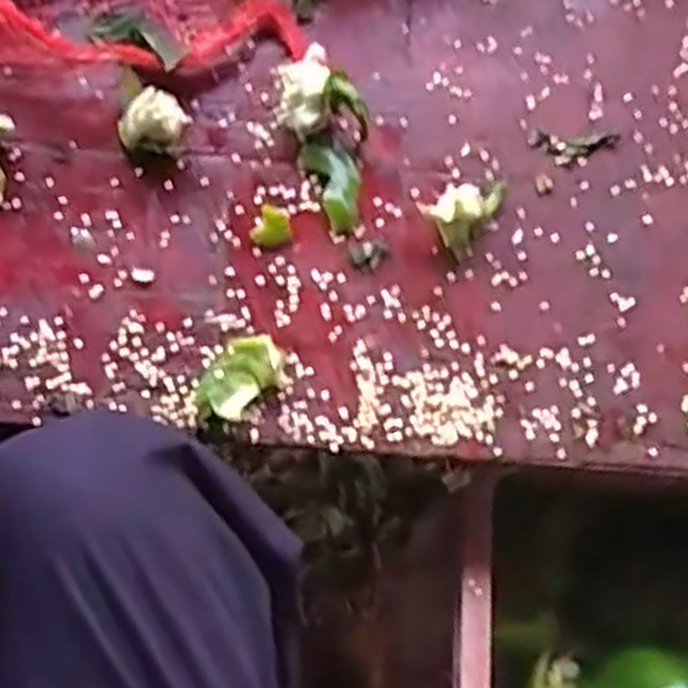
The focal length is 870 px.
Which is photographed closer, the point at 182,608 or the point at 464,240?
the point at 182,608

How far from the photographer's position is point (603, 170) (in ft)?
1.688

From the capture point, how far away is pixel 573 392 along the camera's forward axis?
47.4cm

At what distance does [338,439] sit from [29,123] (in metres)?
0.256

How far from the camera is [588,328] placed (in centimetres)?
48.6

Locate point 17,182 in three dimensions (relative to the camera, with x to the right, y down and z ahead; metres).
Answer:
(-0.185, -0.092, 0.481)

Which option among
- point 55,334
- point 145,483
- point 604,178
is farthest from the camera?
point 604,178

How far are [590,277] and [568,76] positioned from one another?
124mm

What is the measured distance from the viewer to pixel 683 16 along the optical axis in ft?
1.801

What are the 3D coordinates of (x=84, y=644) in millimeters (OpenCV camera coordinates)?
(-108, 126, 351)

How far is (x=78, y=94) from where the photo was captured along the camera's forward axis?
1.631 ft

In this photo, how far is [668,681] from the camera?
50.7 centimetres

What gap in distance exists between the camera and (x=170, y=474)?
377 millimetres

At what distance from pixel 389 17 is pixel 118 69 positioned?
16.4 centimetres

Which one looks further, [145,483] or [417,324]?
[417,324]

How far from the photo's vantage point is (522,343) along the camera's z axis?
48.0 cm

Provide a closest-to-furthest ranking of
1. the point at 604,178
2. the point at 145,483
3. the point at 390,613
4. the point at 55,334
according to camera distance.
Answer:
the point at 145,483
the point at 55,334
the point at 604,178
the point at 390,613

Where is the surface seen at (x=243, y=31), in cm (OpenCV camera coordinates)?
(-5.9, -18.1, 51.1)

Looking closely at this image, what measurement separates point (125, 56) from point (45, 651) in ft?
1.051

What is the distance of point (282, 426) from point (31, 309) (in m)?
0.151

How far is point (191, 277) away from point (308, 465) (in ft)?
1.141

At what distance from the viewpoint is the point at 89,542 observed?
1.159 ft

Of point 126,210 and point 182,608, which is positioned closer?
point 182,608
